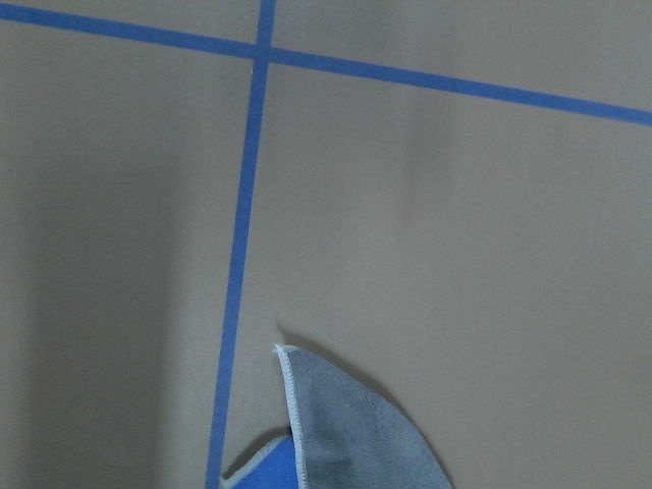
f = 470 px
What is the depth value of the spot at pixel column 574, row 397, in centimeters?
36.8cm
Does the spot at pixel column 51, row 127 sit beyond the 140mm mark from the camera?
Yep
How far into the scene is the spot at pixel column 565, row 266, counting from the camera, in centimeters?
35.9cm
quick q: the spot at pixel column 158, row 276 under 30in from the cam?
Yep
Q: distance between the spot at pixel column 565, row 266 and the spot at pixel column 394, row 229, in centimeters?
13.7cm
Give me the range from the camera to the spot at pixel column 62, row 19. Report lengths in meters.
0.304m
